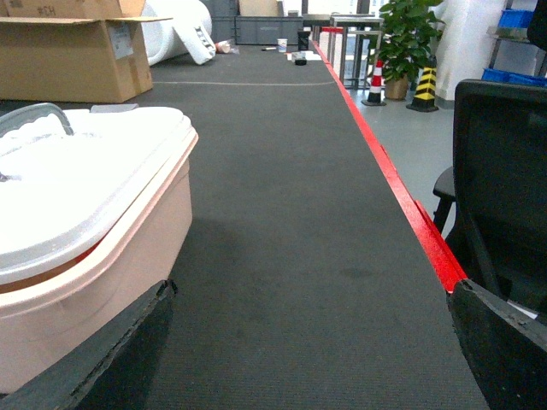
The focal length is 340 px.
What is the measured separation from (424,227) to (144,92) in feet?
3.804

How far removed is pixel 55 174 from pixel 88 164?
29 mm

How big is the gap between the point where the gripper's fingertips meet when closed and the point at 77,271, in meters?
0.175

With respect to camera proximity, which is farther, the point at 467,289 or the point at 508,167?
the point at 508,167

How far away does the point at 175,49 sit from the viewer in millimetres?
1920

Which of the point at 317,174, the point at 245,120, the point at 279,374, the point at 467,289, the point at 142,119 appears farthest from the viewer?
the point at 245,120

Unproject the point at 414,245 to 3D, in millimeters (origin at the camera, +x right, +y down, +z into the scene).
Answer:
(190, 47, 482)

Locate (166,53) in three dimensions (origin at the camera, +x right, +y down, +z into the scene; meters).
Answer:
(-0.600, -0.846, 1.809)

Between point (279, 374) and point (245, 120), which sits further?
point (245, 120)

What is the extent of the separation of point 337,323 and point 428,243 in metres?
0.207

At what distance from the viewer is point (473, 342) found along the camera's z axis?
0.088 m

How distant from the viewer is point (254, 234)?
1.646ft

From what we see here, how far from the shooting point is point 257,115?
3.404 feet

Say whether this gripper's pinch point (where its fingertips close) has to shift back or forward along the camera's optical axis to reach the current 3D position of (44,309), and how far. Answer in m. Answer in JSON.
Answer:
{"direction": "forward", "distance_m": 0.111}

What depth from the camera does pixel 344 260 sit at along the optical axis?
452mm

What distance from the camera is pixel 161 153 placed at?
354 millimetres

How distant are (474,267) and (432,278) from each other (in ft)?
1.685

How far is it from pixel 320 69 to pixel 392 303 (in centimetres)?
162.9

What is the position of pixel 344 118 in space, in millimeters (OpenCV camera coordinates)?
(192, -280, 1018)

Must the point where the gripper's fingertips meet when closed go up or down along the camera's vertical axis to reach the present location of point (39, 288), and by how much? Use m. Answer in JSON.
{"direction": "down", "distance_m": 0.022}

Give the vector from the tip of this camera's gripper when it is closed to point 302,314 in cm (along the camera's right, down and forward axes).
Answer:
(1.7, 8.9, 27.1)

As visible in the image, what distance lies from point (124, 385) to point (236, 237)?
419 mm

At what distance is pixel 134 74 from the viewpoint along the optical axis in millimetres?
1221

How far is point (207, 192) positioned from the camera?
24.25 inches

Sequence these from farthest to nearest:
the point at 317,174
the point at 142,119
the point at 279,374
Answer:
the point at 317,174 → the point at 142,119 → the point at 279,374

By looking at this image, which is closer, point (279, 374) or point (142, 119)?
point (279, 374)

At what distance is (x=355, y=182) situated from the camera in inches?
25.96
